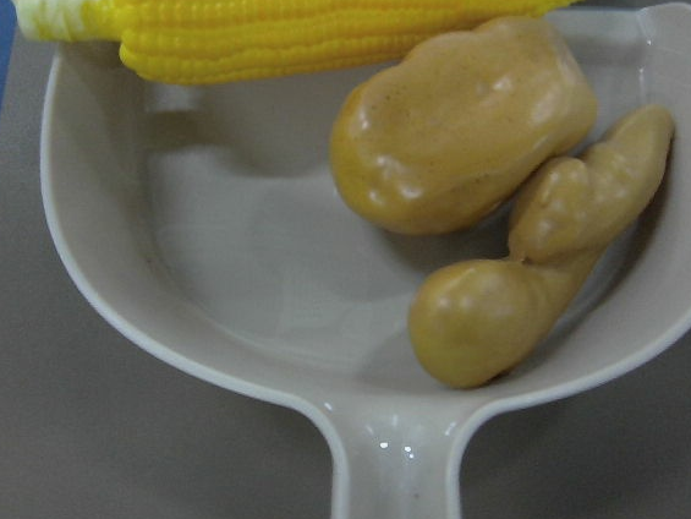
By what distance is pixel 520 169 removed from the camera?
0.576 ft

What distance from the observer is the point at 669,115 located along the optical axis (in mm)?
201

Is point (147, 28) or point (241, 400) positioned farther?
point (241, 400)

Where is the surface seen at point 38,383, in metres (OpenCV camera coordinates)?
(-0.110, 0.044, 0.204)

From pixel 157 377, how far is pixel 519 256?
13.2 centimetres

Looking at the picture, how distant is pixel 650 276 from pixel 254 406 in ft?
0.456

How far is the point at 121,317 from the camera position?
6.72 inches

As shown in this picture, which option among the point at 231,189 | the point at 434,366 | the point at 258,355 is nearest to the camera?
the point at 434,366

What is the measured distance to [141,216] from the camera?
0.694 ft

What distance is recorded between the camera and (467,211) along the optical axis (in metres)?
0.178

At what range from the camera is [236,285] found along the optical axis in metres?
0.207

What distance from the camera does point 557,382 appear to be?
0.492ft

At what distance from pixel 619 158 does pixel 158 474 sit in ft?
0.618

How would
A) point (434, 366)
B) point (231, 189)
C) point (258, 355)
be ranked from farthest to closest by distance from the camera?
point (231, 189), point (258, 355), point (434, 366)

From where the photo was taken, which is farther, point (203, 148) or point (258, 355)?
point (203, 148)

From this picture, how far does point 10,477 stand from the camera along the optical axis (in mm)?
197

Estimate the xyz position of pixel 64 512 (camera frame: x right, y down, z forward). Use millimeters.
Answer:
(-96, 86, 194)

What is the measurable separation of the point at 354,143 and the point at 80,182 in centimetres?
9.3

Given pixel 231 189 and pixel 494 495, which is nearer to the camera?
pixel 494 495

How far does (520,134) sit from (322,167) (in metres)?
0.077

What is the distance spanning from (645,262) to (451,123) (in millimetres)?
80

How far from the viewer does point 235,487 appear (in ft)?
0.643

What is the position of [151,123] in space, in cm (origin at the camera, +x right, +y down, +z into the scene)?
(-7.5, -5.3, 22.2)
